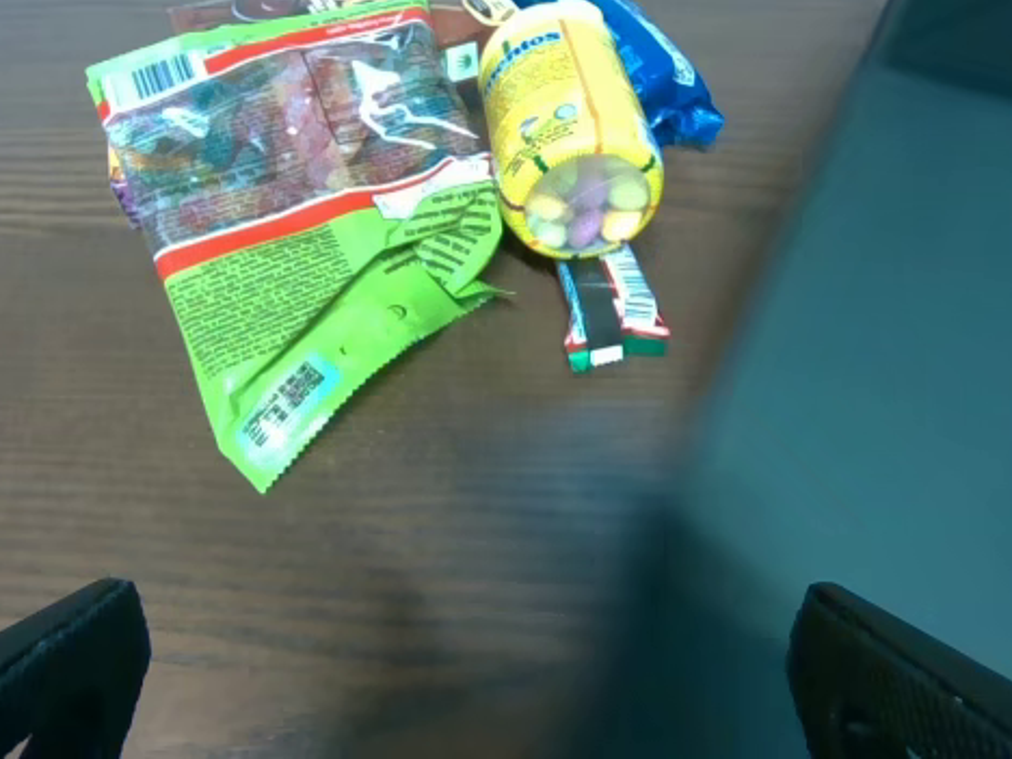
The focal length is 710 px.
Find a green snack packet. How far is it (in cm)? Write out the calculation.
Pixel: (295, 143)
Edge pixels: (166, 282), (487, 164)
Size in the image = sqrt((487 - 166)**2 + (282 - 164)**2) = 342 px
Physical size ~ 12.2 cm
Depth = focal length * physical size / size in the image = 710 * 12.2 / 342 = 25.3 cm
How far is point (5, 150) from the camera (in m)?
0.34
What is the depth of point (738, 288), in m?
0.28
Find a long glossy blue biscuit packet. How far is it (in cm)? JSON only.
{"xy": [669, 87], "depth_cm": 30.8}
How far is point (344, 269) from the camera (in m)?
0.25
